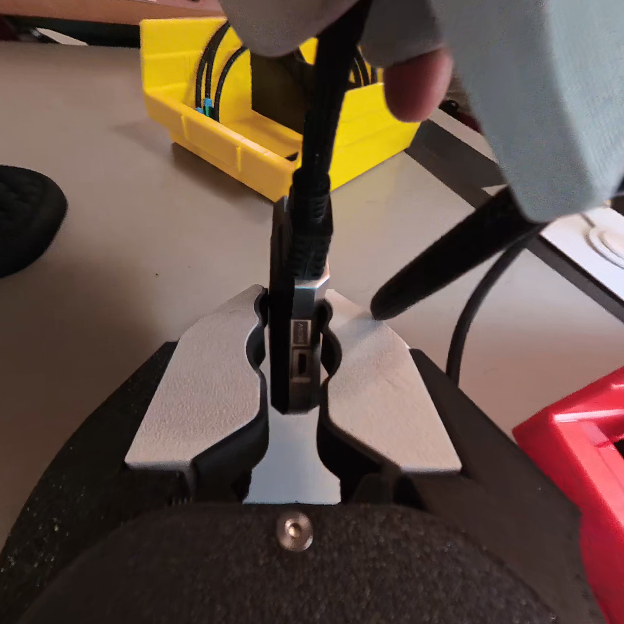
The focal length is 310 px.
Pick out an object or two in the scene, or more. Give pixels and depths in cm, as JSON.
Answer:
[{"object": "yellow bin", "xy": [230, 140], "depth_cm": 27.6}, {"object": "black ribbed connector", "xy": [311, 245], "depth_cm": 9.0}, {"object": "switch", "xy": [297, 366], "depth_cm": 11.3}]

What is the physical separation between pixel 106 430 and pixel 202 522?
3.3 centimetres

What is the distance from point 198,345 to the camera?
0.092 meters

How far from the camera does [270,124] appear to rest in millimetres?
423

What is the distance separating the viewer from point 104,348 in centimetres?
18.5

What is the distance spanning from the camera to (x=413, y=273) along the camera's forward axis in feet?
0.247

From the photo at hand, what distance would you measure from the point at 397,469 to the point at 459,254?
0.044 meters

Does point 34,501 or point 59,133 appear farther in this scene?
point 59,133

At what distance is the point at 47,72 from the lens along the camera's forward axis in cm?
41.5

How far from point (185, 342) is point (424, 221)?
0.316 metres

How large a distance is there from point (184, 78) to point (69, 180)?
0.166 m

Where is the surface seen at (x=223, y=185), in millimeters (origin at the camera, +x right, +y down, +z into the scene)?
(-92, -132, 319)

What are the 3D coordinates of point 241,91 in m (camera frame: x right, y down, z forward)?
(-0.091, -0.285, 0.397)

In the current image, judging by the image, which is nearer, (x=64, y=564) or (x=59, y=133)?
(x=64, y=564)

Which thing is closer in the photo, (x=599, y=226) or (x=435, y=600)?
(x=435, y=600)

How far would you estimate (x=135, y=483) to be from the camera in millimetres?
57

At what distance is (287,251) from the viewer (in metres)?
0.095

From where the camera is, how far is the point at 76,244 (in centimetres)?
23.3
